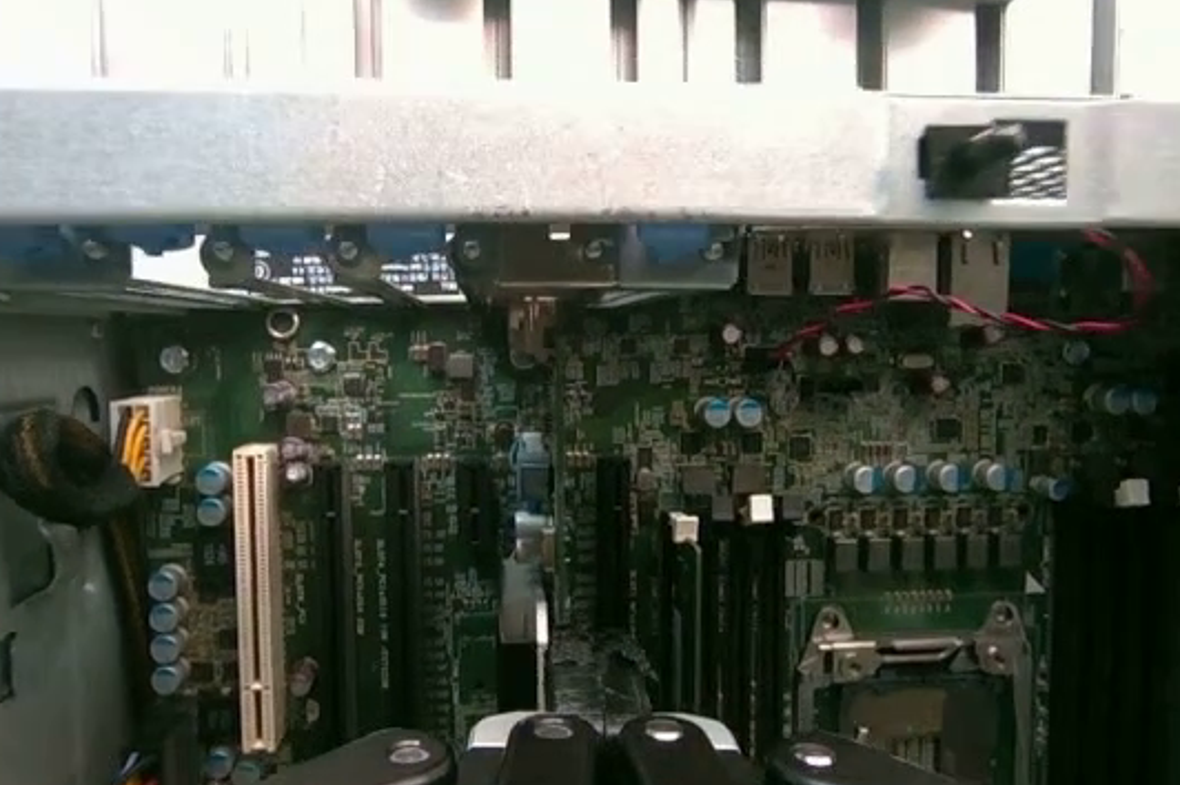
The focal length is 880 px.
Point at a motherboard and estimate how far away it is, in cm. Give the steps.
Position in the image: (757, 506)
Edges: (148, 513), (1053, 521)
Apparent span = sqrt((1053 - 148)^2 + (521 - 513)^2) = 905 px
True span ≈ 27.4 cm
Depth = focal length * true span / apparent span = 880 * 27.4 / 905 = 26.6 cm
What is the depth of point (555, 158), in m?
0.105
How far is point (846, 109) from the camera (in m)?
0.108
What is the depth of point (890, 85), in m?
0.279
